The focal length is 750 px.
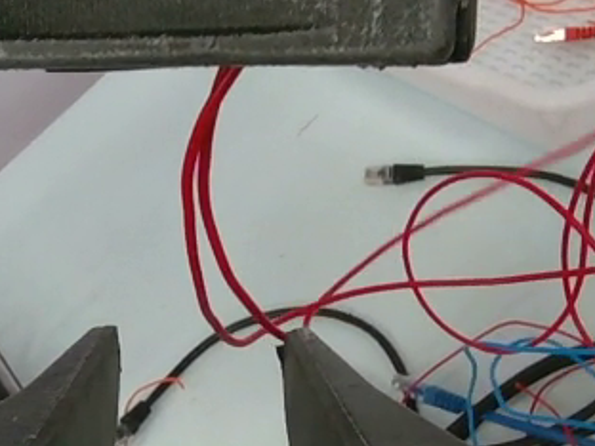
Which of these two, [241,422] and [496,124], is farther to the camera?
[496,124]

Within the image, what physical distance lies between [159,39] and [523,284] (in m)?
0.424

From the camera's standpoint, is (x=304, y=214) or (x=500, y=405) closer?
(x=500, y=405)

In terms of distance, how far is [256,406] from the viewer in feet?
1.622

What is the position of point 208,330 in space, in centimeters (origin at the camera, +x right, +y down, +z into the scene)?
(-6.5, 7.9, 54.1)

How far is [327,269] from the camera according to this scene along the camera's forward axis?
1.762 ft

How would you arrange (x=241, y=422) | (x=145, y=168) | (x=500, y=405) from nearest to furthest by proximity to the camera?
1. (x=500, y=405)
2. (x=241, y=422)
3. (x=145, y=168)

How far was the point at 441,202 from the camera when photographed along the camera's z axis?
0.537 m

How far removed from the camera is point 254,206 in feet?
1.938

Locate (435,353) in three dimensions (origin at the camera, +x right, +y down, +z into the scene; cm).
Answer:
(8.5, 8.2, 47.7)

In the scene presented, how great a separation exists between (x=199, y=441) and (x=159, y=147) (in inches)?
11.10

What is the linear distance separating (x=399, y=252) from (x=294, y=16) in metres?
0.443

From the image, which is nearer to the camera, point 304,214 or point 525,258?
point 525,258

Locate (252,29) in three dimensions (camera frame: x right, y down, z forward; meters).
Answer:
(-0.006, -0.024, 0.093)

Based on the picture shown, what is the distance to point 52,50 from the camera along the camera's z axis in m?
0.098

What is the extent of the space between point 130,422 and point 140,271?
13.3cm

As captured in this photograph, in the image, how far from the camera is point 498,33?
0.577m

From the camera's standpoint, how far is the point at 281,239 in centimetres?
56.5

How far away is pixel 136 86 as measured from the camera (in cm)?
72.4

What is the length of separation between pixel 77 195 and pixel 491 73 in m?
0.384

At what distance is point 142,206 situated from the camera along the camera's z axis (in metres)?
0.631

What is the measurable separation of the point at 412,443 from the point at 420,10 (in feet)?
0.163

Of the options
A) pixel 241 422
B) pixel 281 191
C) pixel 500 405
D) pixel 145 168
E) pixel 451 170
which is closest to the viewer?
pixel 500 405
